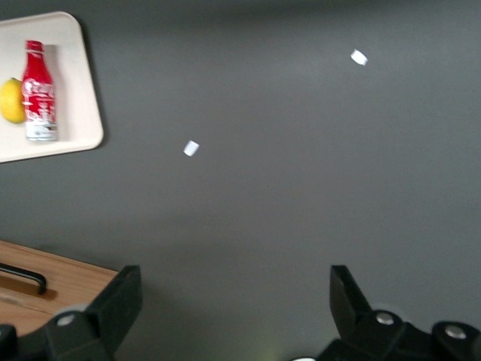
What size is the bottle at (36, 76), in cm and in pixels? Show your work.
Physical size ≈ 18.6 cm
Edge pixels: (33, 41), (42, 139)
Size in the image = sqrt((42 - 33)^2 + (139 - 41)^2) = 98 px
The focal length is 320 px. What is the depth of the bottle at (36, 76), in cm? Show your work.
Distance = focal length * physical size / size in the image = 320 * 18.6 / 98 = 60.7 cm
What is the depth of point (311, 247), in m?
0.69
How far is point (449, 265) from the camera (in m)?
0.69
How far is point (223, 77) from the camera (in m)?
0.64
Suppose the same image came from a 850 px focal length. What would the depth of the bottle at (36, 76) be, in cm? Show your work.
Distance = focal length * physical size / size in the image = 850 * 18.6 / 98 = 161.3 cm
